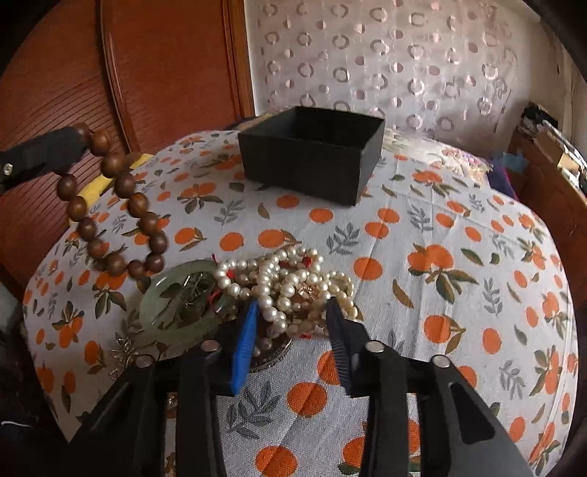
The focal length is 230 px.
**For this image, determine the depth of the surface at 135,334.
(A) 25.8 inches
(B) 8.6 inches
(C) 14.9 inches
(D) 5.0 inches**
D

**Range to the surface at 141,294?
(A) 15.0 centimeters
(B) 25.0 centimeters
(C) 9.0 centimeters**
A

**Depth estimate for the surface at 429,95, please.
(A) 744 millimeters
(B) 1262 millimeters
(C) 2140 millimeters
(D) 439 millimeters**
B

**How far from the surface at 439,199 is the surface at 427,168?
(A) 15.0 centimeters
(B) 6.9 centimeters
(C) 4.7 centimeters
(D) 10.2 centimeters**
B

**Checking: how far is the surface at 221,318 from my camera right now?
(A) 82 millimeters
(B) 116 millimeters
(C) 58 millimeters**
B

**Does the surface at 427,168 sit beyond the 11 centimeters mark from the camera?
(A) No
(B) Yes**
B

